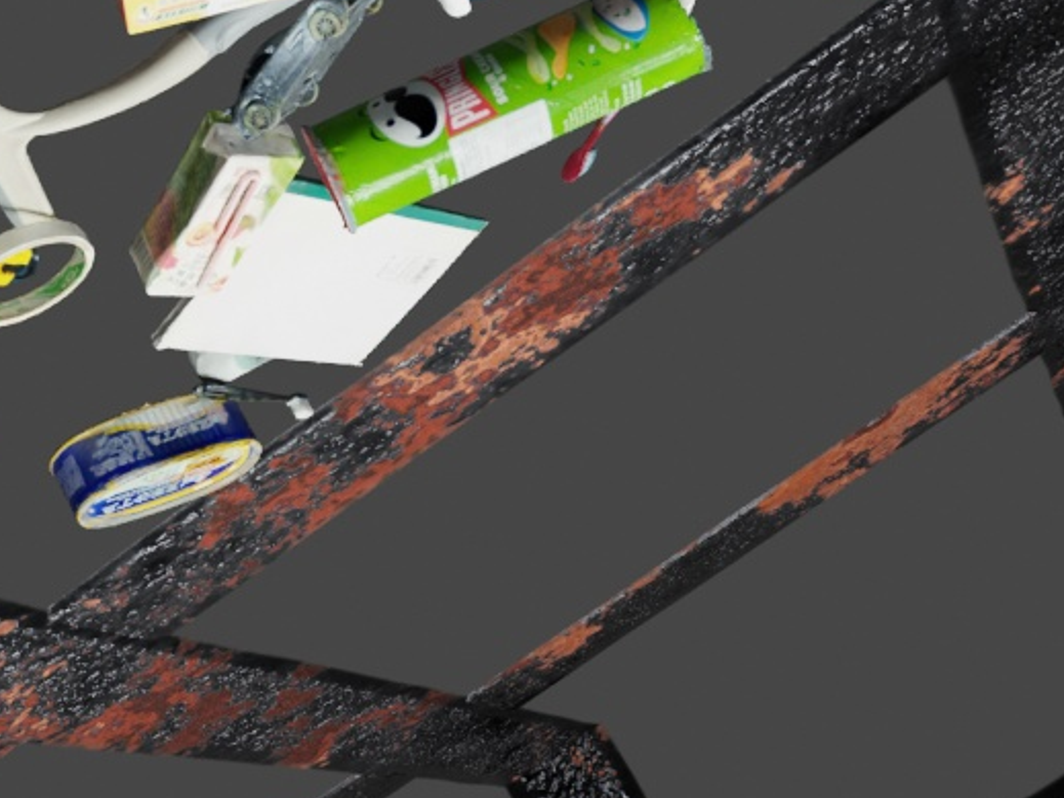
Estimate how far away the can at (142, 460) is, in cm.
132.9
